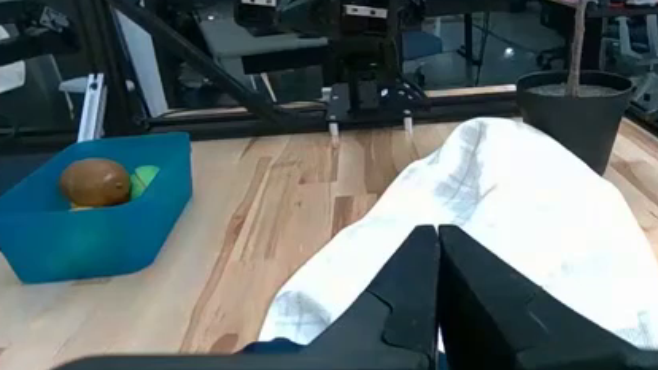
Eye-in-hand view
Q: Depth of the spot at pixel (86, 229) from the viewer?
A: It's 17.2 inches away.
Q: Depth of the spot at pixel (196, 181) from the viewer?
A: It's 25.1 inches away.
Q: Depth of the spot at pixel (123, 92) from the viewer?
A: It's 30.0 inches away.
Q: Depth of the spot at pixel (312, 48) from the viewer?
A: It's 45.4 inches away.
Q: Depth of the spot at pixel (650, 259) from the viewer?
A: It's 13.3 inches away.
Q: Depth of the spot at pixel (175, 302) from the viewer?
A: It's 16.5 inches away.
